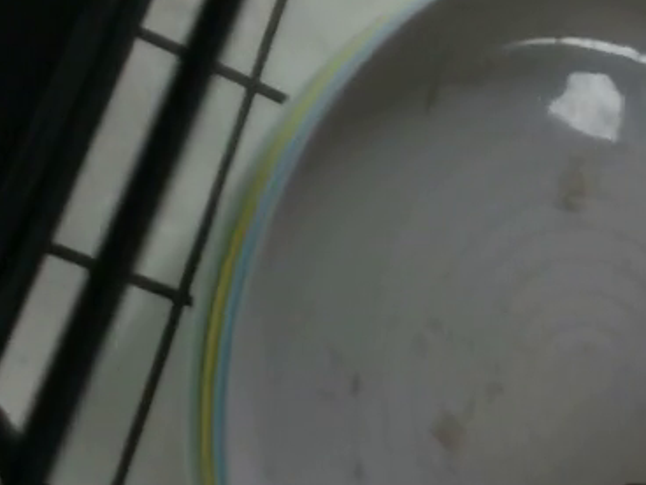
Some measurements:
- From the camera, how far is point (404, 289)? No need to be exact.
- 24 cm.
- Let me know the depth of the grey-blue plate at pixel (492, 341). No need to be exact.
- 25 cm.
- How far do you reckon point (420, 206) is from the grey-blue plate at pixel (492, 341)? No need to be exact.
- 4 cm.
- How far is point (602, 150) from where the picture was taken? No need to be exact.
- 26 cm.
- depth from camera for point (420, 206)
No need to be exact.
- 24 cm.
- Say the depth of point (392, 468). No need to be exact.
- 24 cm.
- How far into the scene is point (531, 224), counting from the camera? No need to be exact.
- 25 cm.
- What's the z-distance of point (401, 362) from the camera? No need to be exact.
- 24 cm.
